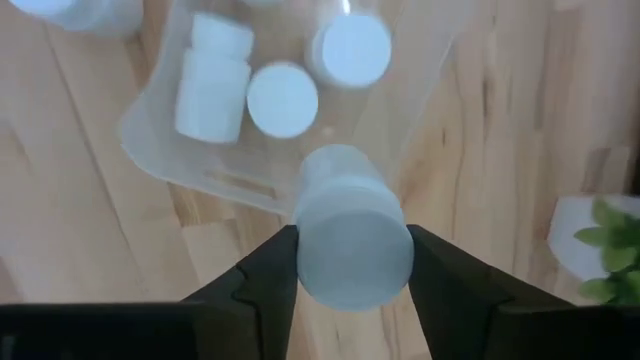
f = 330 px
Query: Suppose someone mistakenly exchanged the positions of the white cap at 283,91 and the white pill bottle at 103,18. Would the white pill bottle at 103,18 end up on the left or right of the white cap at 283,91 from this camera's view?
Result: right
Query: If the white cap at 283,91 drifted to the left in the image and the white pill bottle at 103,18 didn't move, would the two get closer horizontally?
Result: yes
